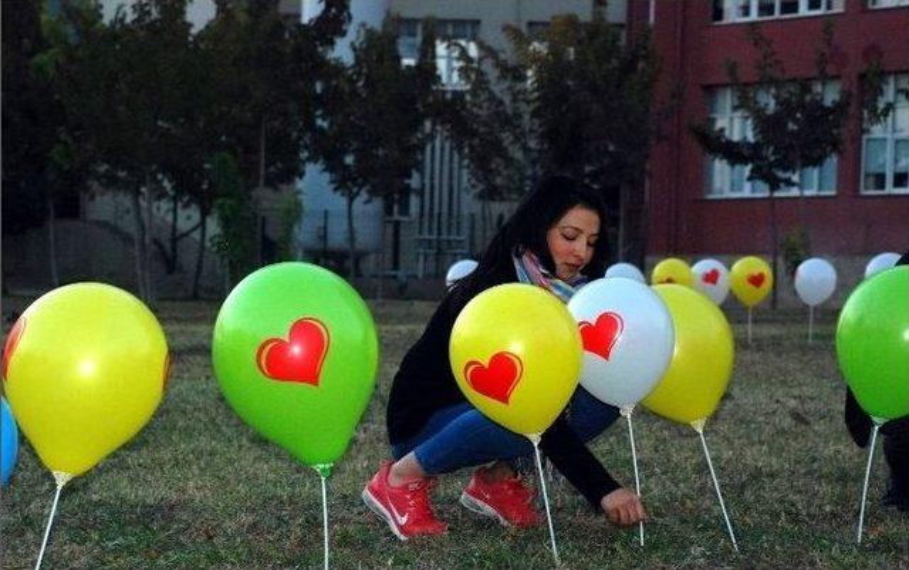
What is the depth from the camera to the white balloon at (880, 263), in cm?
1266.4
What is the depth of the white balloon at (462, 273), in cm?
1270.3
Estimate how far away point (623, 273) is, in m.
12.379
